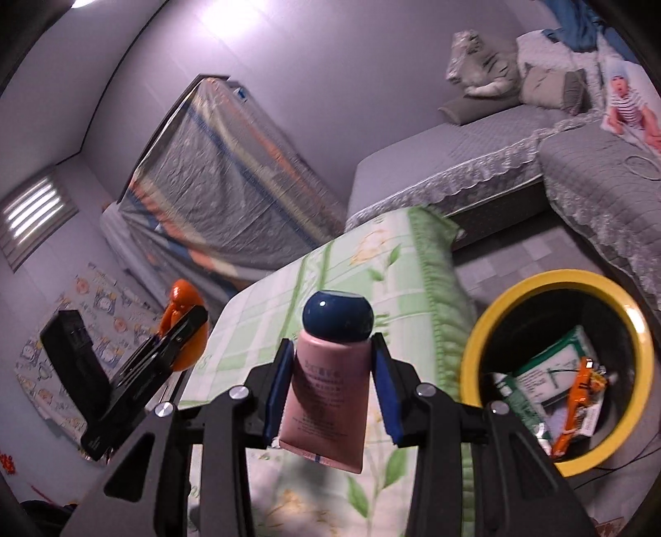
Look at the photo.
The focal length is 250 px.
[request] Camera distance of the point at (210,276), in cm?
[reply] 199.2
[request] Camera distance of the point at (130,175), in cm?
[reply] 149.9
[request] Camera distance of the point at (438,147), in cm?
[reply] 113.3
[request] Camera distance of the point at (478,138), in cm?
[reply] 96.0
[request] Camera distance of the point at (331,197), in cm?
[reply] 165.9
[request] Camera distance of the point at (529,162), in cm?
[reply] 71.0
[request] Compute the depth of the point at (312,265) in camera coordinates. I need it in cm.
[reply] 65.8
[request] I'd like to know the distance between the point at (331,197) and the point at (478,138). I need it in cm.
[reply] 101.7
